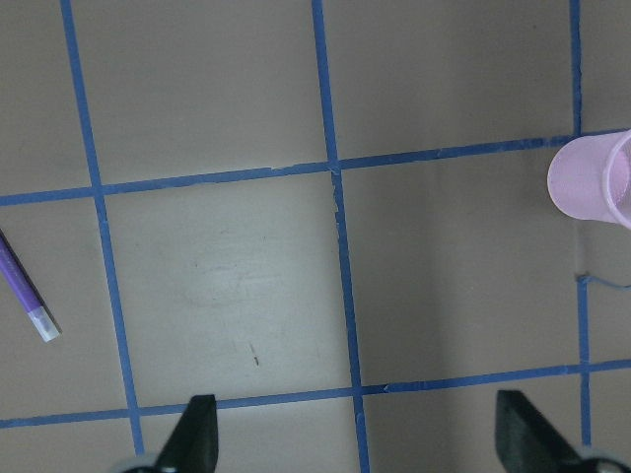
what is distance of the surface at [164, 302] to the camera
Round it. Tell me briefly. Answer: 48 cm or so.
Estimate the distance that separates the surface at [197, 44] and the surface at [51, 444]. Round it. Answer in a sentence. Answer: The distance is about 45 cm.
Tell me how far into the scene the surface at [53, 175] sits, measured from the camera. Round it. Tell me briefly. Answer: Estimated at 46 cm.
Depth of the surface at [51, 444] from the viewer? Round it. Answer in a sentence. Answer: It's about 50 cm away.
